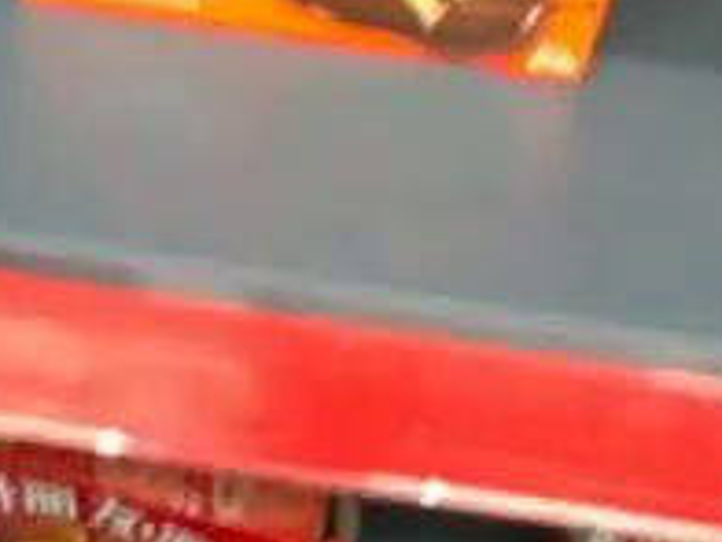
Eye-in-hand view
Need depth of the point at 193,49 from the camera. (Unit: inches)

14.2 inches.

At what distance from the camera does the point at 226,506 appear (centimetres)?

57.9 centimetres.

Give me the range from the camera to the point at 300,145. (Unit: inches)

13.2 inches.

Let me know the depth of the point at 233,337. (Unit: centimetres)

29.2 centimetres.

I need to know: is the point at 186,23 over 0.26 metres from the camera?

Yes.

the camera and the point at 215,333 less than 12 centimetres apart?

No.

